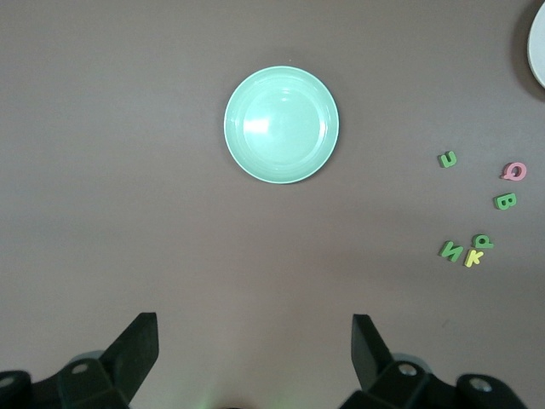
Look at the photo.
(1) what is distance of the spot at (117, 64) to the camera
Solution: 23.5 in.
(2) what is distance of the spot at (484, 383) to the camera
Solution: 3.7 in.
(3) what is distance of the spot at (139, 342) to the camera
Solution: 5.2 in.
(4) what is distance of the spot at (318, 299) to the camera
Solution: 25.3 in.
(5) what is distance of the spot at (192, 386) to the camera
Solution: 27.1 in.
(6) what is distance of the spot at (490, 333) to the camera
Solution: 24.9 in.
